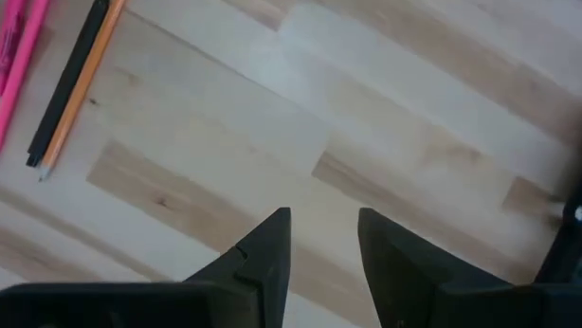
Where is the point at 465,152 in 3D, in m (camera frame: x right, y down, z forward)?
(0.150, -0.010, 0.260)

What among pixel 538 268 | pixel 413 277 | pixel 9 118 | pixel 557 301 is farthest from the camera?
pixel 538 268

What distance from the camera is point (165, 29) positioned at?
0.24 m

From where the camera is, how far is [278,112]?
0.25 meters

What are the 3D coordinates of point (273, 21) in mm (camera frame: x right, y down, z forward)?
(-14, -116, 251)

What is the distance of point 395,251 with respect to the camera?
0.244 feet

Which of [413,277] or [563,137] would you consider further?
[563,137]

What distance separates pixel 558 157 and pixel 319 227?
0.22 metres

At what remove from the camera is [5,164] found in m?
0.24

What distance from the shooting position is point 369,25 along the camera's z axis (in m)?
0.26

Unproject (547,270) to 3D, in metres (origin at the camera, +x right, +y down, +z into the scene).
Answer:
(0.220, 0.092, 0.256)

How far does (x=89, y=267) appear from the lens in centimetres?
24.1

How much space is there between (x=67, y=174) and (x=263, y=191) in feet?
0.50

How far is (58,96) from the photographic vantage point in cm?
23.6

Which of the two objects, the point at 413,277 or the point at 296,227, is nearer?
the point at 413,277

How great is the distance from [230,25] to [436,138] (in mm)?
195

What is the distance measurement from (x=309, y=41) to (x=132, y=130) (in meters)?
0.16

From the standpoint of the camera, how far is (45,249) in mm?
239

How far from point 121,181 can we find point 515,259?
1.105ft

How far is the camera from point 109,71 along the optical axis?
9.54 inches

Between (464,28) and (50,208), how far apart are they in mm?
369

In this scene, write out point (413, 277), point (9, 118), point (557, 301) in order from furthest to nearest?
point (9, 118), point (413, 277), point (557, 301)
